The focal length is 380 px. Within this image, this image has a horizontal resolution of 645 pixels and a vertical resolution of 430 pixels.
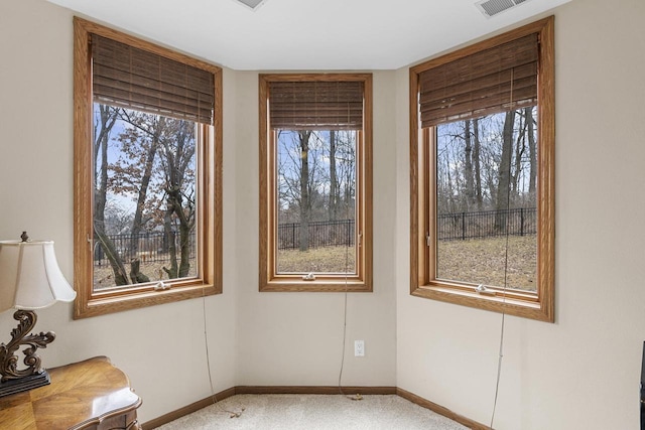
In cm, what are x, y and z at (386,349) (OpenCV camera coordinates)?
(48, 102, 289)

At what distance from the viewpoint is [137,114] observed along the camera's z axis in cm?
249

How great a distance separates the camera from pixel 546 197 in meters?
2.11

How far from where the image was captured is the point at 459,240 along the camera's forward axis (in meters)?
2.68

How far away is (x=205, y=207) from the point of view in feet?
9.28

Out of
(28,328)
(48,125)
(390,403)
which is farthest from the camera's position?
(390,403)

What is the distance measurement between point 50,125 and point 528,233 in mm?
2736

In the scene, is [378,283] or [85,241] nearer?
[85,241]

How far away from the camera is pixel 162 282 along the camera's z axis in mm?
2605

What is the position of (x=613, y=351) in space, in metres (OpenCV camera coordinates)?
(1.42, 0.67, 1.86)

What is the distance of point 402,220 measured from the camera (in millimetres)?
2850

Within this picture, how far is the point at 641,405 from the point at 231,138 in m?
2.70

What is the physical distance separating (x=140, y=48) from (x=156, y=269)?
1438mm

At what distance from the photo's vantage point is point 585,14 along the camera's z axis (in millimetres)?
1963

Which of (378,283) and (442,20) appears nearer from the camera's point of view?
(442,20)

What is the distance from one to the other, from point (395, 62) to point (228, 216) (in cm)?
167

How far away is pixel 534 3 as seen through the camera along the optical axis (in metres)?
2.01

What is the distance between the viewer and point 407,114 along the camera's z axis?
282 cm

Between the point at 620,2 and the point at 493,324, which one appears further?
the point at 493,324

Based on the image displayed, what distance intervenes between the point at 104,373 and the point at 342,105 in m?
2.27

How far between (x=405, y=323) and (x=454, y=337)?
0.39m

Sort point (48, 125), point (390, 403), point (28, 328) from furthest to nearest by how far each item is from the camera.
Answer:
point (390, 403)
point (48, 125)
point (28, 328)

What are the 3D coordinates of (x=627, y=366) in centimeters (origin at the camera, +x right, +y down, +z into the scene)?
(145, 72, 182)
